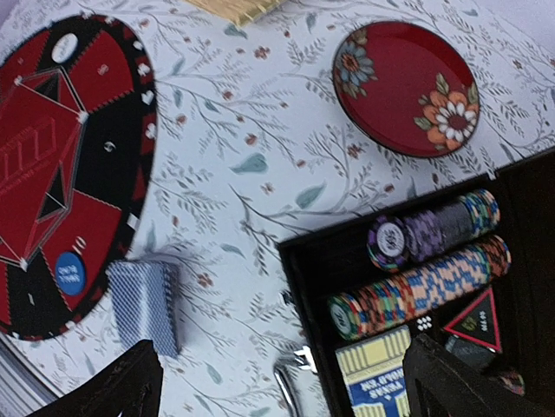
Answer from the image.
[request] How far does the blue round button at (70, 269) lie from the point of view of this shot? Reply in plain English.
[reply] 10.5in from the camera.
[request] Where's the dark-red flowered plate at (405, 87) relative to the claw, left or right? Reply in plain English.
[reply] Right!
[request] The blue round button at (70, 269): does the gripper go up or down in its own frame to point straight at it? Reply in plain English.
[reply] The gripper should go down.
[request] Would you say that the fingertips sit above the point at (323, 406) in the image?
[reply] Yes.
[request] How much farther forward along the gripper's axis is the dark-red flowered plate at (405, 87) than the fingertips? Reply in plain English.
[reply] The dark-red flowered plate at (405, 87): 8.8in.
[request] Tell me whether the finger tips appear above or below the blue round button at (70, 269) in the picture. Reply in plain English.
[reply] The finger tips appear below the blue round button at (70, 269) in the picture.
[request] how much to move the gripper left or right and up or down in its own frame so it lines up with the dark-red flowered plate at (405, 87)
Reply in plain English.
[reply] You'd move 5.0in to the right and 3.3in up.
